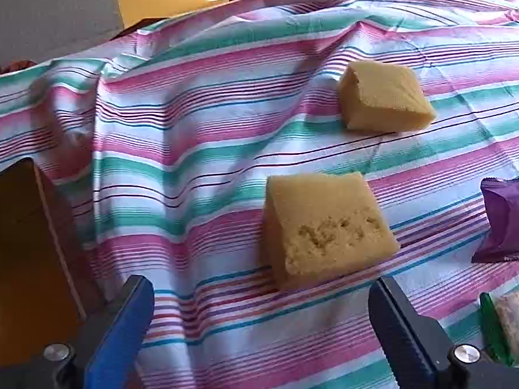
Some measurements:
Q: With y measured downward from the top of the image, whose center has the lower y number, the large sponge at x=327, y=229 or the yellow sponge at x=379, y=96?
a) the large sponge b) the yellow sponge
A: b
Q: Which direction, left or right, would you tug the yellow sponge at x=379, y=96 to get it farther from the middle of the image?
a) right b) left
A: a
